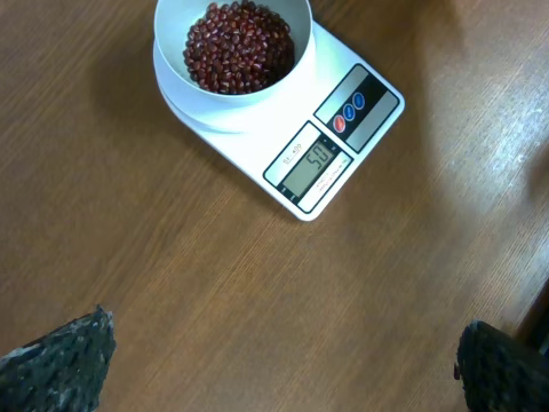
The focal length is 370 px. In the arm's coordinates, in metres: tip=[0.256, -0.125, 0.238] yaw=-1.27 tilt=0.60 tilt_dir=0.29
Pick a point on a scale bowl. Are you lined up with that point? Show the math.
Scale bowl: at (170, 38)
Going straight down, the gripper lands at: (289, 282)
Gap right in the picture ≈ -0.095 m
Gap up in the picture ≈ 0.195 m
Picture right, in the arm's axes = (cos(yaw), sin(yaw)) = (cos(-1.27), sin(-1.27)) = (0.296, -0.955)
Picture up, in the arm's axes = (-sin(yaw), cos(yaw)) = (0.955, 0.296)
Move = gap right × picture right + gap up × picture up = -0.095 × (0.296, -0.955) + 0.195 × (0.955, 0.296) = (0.158, 0.148) m
Goal = tip + move = (0.256, -0.125) + (0.158, 0.148) = (0.414, 0.023) m
Distance to move = √(0.158² + 0.148²) = 0.216 m
Lined up (within 0.02 m)? 0.216 ≥ 0.02, so no
